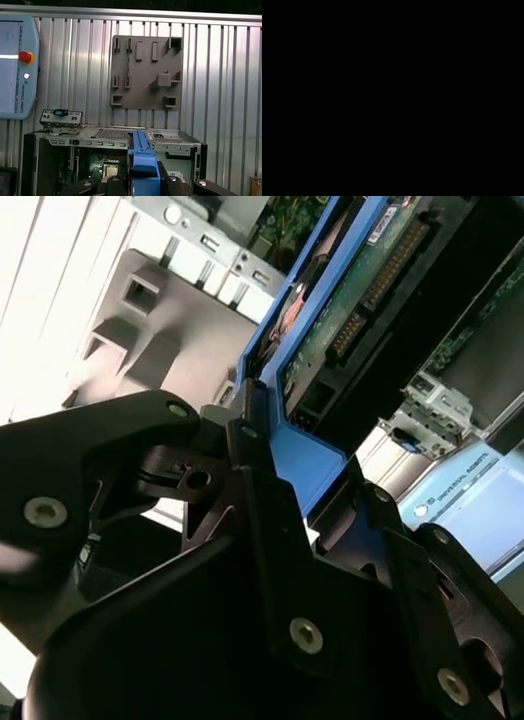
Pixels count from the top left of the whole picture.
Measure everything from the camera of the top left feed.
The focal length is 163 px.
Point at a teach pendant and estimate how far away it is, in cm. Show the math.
Position in the image: (16, 65)
Edge pixels: (19, 15), (19, 119)
Size in the image = 119 - 15 = 104 px
True size ≈ 29.2 cm
Depth = focal length * true size / size in the image = 163 * 29.2 / 104 = 45.8 cm
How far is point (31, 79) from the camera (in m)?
0.443
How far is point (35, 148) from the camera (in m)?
0.318
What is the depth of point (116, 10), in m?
0.487
